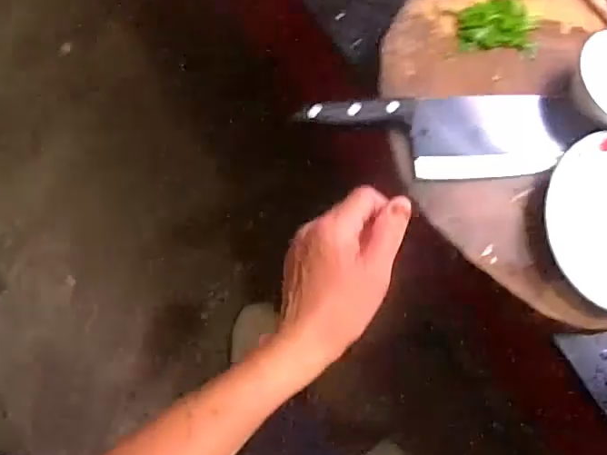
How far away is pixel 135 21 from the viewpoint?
4.232 feet

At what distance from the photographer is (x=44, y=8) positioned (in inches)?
53.36

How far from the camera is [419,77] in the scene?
1.739 feet

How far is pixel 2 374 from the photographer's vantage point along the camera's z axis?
3.711 ft

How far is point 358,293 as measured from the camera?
0.359 meters

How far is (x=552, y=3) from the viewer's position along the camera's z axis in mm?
534

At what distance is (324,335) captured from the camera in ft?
1.154

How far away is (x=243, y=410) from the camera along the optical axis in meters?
0.339

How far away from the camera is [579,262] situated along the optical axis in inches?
18.30
